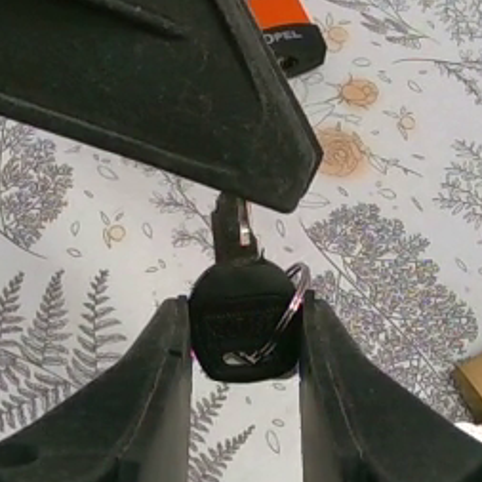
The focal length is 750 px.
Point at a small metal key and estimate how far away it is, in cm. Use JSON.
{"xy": [244, 303], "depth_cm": 14.2}
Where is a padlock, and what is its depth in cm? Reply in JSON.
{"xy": [296, 40], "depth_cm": 37.2}
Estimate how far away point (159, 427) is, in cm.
9.0
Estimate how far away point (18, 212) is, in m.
0.35
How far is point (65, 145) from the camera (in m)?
0.36
